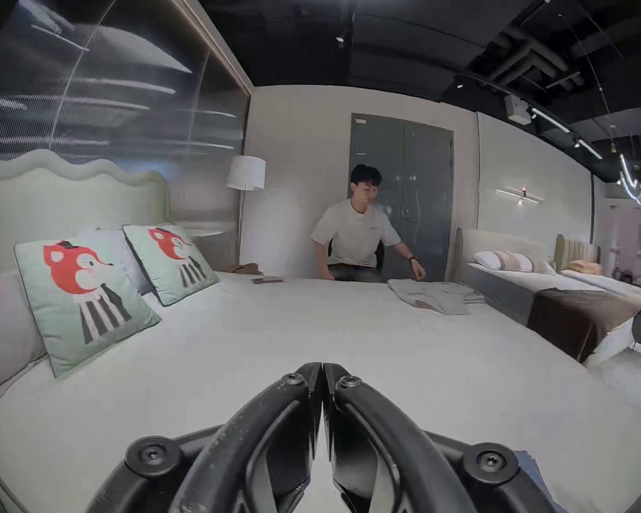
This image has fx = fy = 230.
(1) Estimate the camera's range to the spot at pixel (330, 131).
Solution: Roughly 2654 millimeters
(2) Distance from camera to the spot at pixel (145, 174): does it exceed 3000 millimeters? (yes/no)
Solution: No
(3) Give me the range from the camera to the spot at pixel (169, 328).
Solution: Roughly 596 millimeters
(4) What's the camera depth reading for the spot at pixel (496, 335)?
Solution: Roughly 628 millimeters
(5) How far apart, point to point, are the spot at pixel (171, 243) and the spot at pixel (145, 174)?
Solution: Roughly 619 millimeters
